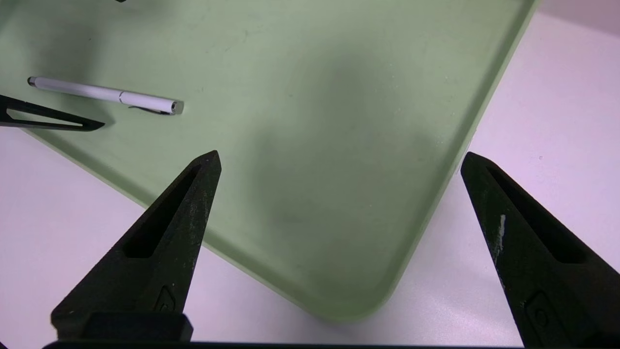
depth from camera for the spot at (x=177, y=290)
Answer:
around 7.7 cm
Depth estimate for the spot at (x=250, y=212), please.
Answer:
around 20.5 cm
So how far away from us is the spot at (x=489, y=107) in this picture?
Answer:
around 18.8 cm
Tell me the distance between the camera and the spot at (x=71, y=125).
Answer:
around 22.0 cm
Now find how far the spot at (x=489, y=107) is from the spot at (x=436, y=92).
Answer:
around 3.3 cm
